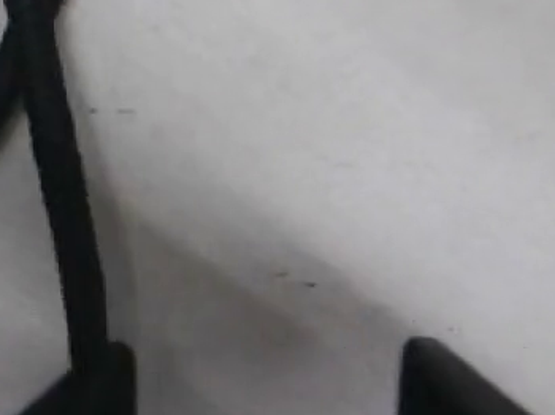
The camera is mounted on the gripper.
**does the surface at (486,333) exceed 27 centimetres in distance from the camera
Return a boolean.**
False

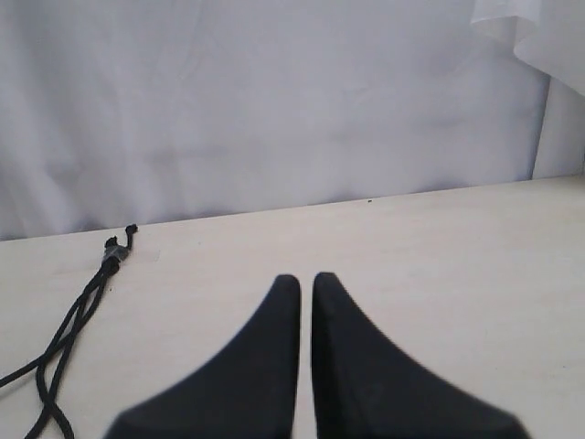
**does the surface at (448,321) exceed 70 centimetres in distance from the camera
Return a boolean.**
False

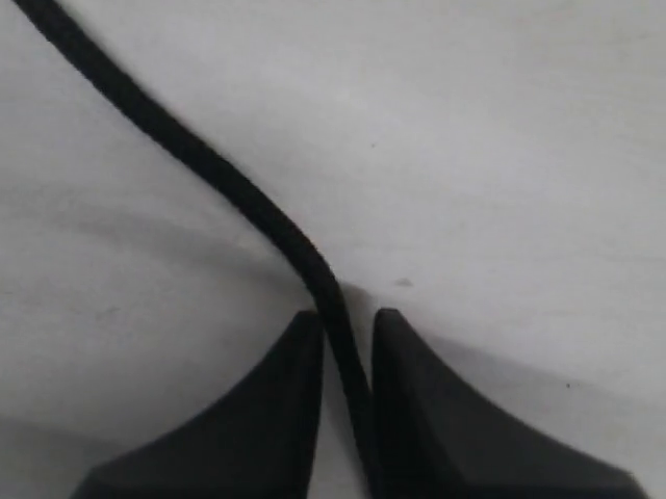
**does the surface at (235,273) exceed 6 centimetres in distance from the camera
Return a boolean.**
True

